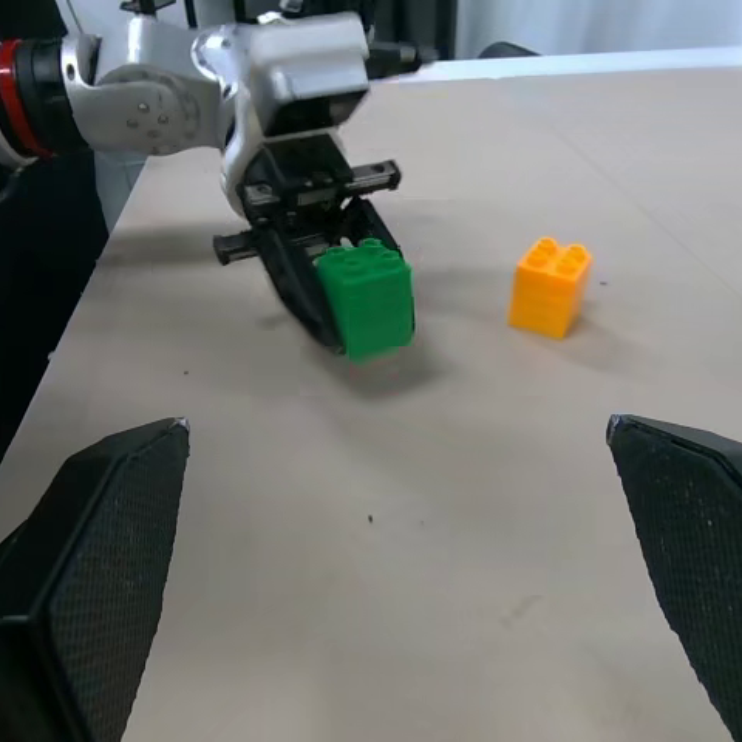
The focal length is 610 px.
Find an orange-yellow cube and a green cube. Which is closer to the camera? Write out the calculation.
Orange-yellow cube: at (551, 277), depth ≈ 30.0 cm
Green cube: at (365, 279), depth ≈ 26.6 cm
Depths: 26.6 < 30.0
Closer to the camera: green cube
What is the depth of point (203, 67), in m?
0.303
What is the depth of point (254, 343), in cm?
31.5
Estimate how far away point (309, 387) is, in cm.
28.6
